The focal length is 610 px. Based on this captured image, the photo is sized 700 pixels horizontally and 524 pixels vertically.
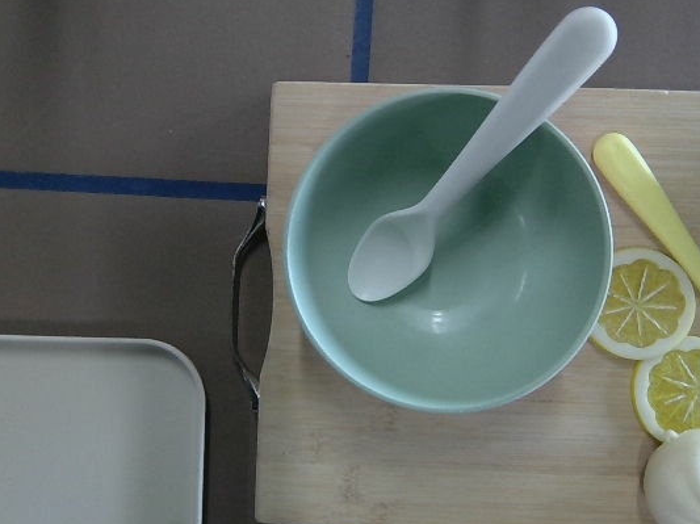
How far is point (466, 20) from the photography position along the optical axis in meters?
0.341

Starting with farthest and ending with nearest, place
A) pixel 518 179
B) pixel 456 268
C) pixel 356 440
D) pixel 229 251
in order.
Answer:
pixel 229 251, pixel 356 440, pixel 456 268, pixel 518 179

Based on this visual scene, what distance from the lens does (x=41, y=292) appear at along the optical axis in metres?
0.350

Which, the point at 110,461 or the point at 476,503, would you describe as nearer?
the point at 476,503

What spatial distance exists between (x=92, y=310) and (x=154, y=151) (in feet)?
0.319

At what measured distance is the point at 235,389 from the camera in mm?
344

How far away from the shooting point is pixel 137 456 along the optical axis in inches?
13.59

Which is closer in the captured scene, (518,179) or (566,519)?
(518,179)

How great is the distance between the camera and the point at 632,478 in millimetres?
318

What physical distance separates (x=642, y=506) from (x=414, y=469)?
0.399 ft

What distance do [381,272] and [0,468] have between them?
0.249 metres

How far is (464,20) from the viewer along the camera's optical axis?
13.45 inches

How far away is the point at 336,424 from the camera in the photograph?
12.79 inches

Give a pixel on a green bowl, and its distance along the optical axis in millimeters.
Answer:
(451, 251), 305 millimeters

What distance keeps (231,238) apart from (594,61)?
207mm

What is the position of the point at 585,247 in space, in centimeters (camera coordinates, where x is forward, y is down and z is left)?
(26.1, -0.6, -10.1)

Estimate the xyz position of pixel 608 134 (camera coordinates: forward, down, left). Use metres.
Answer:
(0.319, -0.067, -0.137)

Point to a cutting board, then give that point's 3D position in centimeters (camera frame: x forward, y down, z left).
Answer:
(459, 477), at (32.2, 11.5, -5.8)

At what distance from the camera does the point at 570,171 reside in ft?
0.851
